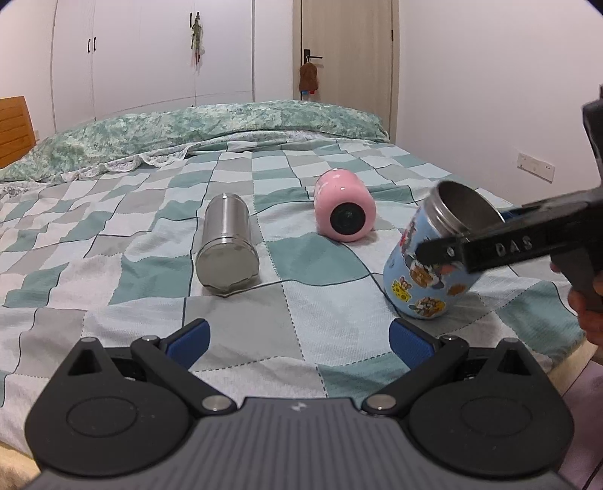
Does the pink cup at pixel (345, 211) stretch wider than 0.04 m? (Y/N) Y
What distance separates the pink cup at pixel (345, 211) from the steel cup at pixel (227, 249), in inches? Approx. 6.5 in
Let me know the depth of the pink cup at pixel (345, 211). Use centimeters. Approx. 35.8 cm
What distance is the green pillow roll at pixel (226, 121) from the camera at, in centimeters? Approx. 92.2 cm
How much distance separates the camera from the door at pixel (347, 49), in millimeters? Approx. 1840 mm
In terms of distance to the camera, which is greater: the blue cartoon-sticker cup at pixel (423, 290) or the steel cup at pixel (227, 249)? The steel cup
